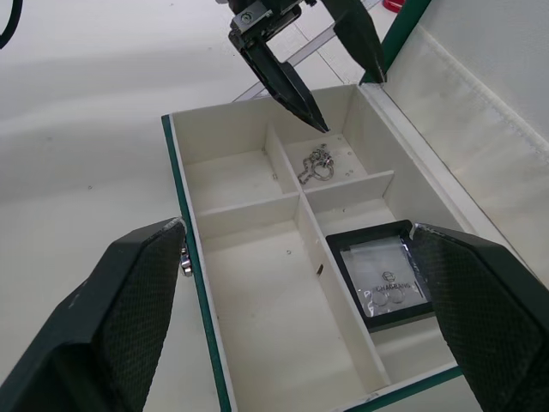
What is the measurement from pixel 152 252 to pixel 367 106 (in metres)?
0.245

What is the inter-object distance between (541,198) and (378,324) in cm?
11.9

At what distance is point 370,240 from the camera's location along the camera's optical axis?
0.248 meters

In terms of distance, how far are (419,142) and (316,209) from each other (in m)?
0.094

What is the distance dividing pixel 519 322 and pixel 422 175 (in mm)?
185

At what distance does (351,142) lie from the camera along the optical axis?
0.309 metres

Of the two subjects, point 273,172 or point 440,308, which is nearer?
point 440,308

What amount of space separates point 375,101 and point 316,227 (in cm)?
12.4

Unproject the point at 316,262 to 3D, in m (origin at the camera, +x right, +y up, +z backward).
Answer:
(0.031, -0.040, -0.238)

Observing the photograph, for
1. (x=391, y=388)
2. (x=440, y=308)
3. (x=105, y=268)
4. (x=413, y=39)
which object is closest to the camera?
(x=105, y=268)

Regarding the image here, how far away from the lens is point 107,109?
0.337 metres

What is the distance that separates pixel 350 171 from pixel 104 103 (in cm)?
25.7

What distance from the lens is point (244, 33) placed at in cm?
21.0

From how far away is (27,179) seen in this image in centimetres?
28.2

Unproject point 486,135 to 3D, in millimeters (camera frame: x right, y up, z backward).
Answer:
(137, 45, -213)

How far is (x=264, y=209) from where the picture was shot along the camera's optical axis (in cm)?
24.6

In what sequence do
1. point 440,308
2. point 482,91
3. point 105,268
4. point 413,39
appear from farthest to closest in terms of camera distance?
point 413,39 → point 482,91 → point 440,308 → point 105,268

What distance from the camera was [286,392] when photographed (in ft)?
0.651

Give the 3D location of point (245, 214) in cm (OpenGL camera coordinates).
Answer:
(-2.0, -0.7, -24.4)

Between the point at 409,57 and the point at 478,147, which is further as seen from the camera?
the point at 409,57

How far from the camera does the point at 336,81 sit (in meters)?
0.386

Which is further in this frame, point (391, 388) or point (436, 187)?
point (436, 187)

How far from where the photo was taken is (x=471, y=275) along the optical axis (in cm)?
7.5
